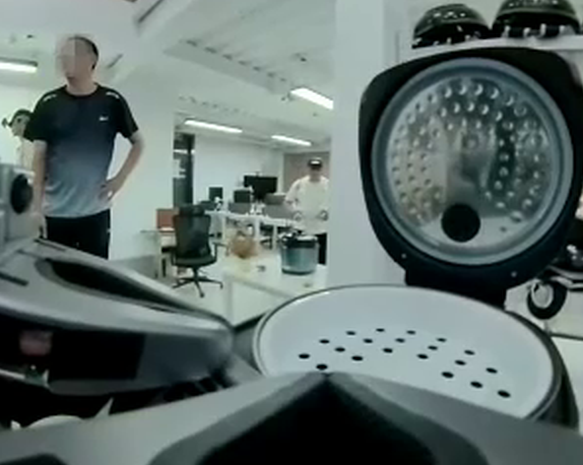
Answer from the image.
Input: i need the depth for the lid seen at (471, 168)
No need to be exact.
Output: 290mm
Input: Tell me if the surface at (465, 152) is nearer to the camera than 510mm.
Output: Yes
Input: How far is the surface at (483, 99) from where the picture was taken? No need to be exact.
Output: 260mm
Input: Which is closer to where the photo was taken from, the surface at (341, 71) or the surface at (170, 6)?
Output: The surface at (341, 71)
